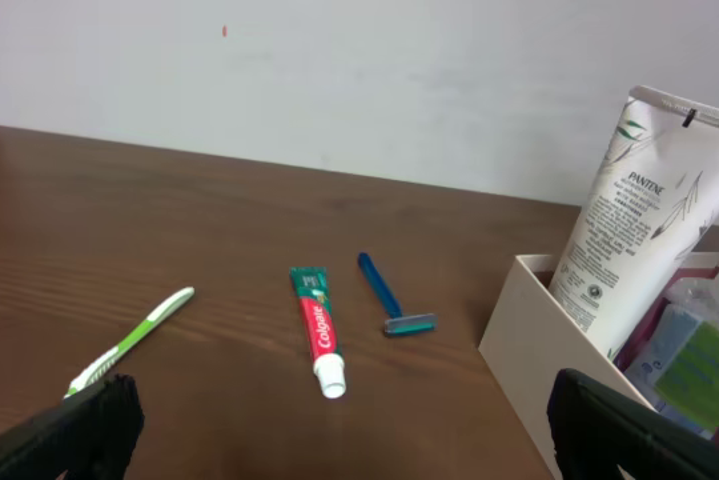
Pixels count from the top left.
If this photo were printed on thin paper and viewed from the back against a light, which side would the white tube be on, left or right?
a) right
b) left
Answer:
b) left
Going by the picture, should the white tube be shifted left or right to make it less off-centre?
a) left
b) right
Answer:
a) left
